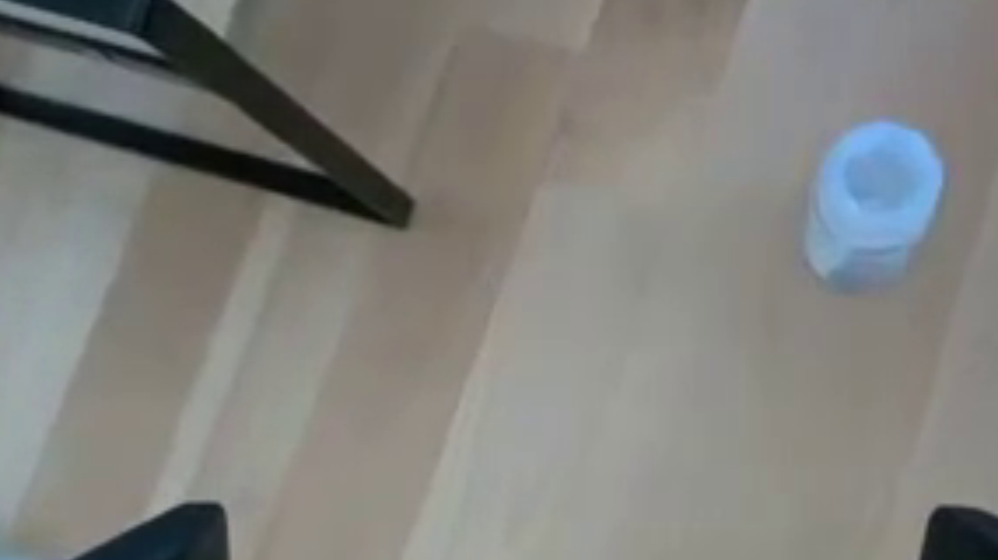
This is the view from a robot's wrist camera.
Input: Jaw opening for the white bottle at pixel (873, 197), in meters? Digits only.
Output: 0.032
